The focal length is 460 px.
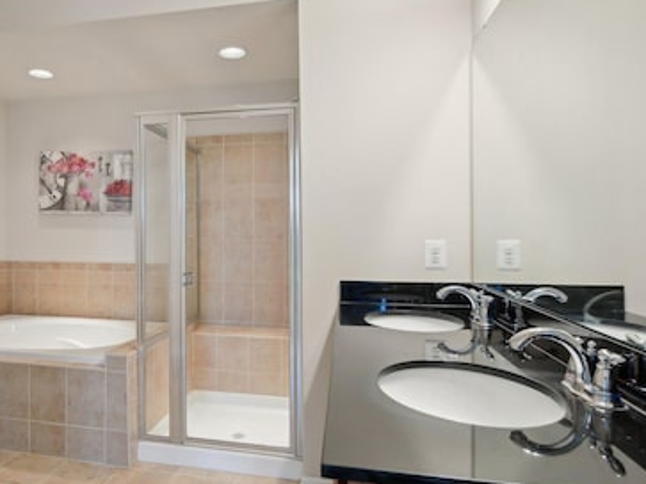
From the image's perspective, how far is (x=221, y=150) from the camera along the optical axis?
2861 millimetres

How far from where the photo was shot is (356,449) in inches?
28.0

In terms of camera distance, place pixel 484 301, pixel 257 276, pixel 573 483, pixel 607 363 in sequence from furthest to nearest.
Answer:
pixel 257 276 → pixel 484 301 → pixel 607 363 → pixel 573 483

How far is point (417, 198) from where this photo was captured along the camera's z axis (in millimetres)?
2095

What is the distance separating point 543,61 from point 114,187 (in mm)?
2837

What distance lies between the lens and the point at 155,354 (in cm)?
242

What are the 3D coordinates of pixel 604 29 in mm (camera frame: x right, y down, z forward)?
(640, -502, 1224)

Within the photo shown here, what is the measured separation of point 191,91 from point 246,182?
2.64 ft

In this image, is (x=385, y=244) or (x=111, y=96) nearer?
(x=385, y=244)

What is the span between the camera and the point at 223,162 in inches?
116

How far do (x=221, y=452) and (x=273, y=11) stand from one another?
2.20 m

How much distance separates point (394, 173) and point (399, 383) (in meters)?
1.12

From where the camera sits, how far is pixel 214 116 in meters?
2.37

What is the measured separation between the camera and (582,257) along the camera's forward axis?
4.46ft

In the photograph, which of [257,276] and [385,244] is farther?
[257,276]

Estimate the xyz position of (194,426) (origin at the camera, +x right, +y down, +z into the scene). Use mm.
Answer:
(-747, 1053, 2503)

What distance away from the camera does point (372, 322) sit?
1808mm

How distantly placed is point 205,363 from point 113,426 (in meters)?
0.76

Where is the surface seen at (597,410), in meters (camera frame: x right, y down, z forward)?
(0.49, 0.31, 0.95)

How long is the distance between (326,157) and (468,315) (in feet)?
2.94

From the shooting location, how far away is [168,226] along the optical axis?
2438 mm

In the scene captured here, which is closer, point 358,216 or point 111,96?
point 358,216

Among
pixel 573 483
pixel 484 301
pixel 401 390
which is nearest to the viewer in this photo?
pixel 573 483
